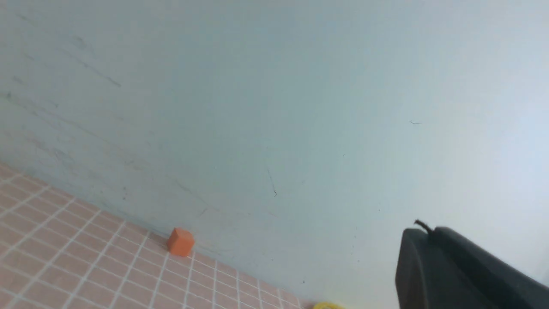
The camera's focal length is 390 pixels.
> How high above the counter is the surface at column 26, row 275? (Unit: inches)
Its height is 0.0 in.
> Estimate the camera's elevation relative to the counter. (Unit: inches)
The camera is at 13.2 in.
